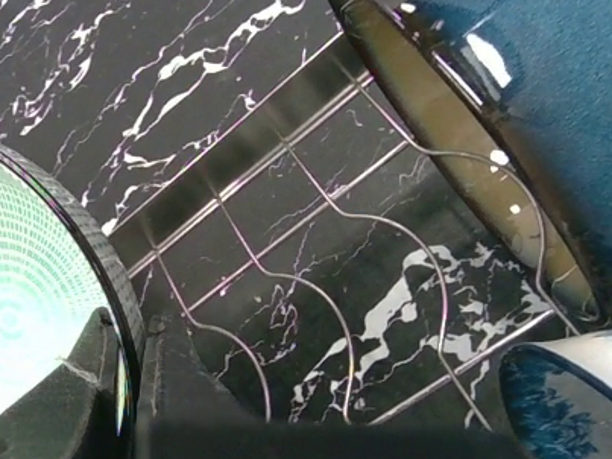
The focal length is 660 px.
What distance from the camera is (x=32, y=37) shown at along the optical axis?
0.509m

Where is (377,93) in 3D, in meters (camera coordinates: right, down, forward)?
(0.033, -0.066, 0.337)

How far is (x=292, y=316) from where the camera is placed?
1.017ft

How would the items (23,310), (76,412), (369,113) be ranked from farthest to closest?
(369,113), (23,310), (76,412)

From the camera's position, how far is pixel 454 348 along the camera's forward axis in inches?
10.78

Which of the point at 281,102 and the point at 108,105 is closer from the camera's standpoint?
the point at 281,102

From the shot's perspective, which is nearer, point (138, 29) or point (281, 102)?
point (281, 102)

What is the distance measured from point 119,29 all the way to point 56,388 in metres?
0.414

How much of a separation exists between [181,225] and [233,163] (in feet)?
0.146

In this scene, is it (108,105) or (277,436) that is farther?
(108,105)

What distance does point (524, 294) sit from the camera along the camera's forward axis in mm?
271

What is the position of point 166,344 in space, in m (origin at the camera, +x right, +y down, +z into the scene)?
(-0.025, 0.020, 0.113)

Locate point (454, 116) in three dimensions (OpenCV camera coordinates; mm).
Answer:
(49, -38, 239)

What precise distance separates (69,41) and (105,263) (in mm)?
414

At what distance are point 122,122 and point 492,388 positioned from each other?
275mm

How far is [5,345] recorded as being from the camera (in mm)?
158

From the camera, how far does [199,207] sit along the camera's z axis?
14.18 inches

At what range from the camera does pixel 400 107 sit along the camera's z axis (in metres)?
0.245

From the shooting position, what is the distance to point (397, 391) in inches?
10.90

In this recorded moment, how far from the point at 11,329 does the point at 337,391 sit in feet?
0.535

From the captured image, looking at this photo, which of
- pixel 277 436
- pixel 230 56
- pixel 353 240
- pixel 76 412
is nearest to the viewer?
pixel 277 436

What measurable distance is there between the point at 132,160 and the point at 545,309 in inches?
9.73

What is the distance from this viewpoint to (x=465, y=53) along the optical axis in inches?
5.60
